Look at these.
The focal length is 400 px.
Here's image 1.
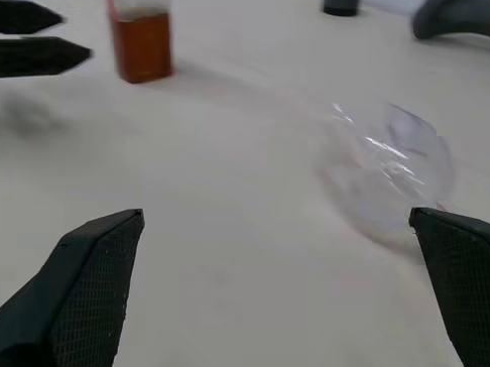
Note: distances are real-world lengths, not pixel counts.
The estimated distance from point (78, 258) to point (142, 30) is 368 mm.
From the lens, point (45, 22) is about 360 mm away.
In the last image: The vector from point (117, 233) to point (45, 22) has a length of 355 mm.
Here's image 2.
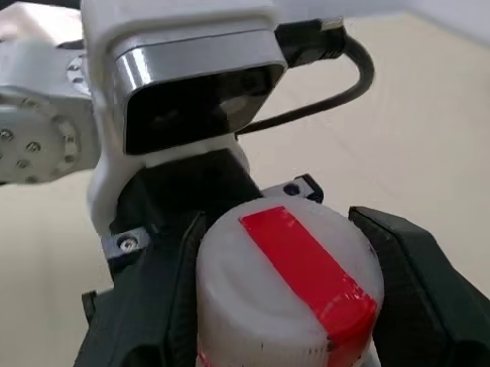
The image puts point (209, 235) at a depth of 86 mm.
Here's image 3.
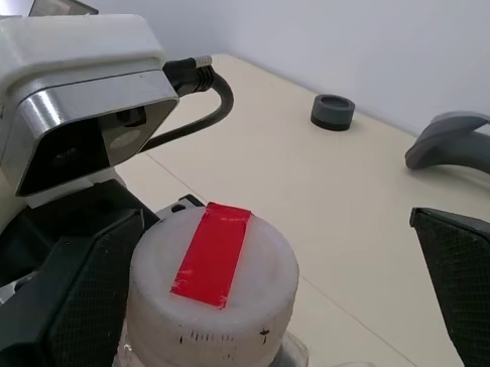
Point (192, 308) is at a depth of 84 mm.
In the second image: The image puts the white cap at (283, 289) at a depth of 75 mm.
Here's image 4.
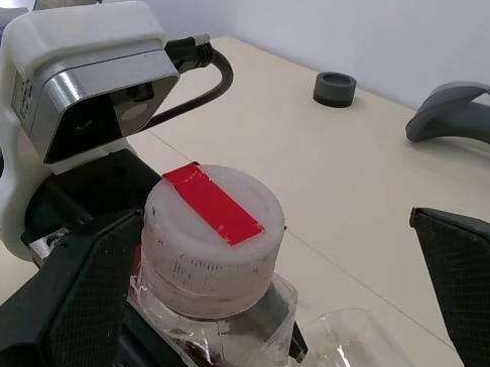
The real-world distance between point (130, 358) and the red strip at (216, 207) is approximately 49 mm.
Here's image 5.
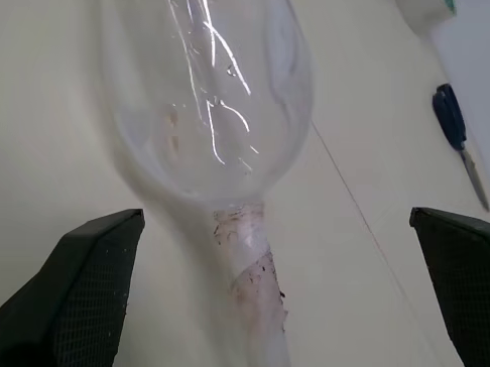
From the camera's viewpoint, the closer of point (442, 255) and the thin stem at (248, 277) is point (442, 255).
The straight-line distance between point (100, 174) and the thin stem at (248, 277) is 64 mm.
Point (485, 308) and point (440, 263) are 17 mm apart.
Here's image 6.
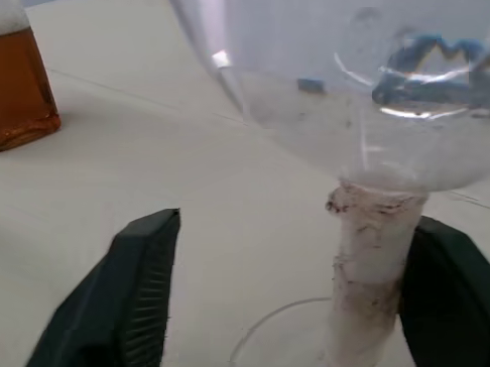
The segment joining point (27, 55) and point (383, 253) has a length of 253 mm.
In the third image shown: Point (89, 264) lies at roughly 70 mm from the camera.
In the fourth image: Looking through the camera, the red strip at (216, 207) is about 115 mm away.
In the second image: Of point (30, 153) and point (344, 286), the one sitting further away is point (30, 153).
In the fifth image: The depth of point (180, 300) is 145 mm.
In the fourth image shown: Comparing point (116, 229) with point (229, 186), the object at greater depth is point (229, 186).
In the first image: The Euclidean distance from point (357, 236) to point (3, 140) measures 282 mm.
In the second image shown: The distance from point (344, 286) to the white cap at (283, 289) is 12 mm.
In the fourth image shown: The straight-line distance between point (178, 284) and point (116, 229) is 31 mm.
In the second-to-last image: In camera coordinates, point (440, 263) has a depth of 90 mm.
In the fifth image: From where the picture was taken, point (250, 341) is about 142 mm away.
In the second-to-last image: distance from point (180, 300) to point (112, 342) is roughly 67 mm
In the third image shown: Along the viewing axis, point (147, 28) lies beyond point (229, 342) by 26 mm.
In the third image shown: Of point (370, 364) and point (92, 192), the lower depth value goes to point (92, 192).
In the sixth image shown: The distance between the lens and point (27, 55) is 244 mm.
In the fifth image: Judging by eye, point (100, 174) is 142 mm from the camera.
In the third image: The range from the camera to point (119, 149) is 122 mm.
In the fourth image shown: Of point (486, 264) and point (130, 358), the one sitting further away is point (130, 358).
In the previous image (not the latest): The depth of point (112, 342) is 79 mm.
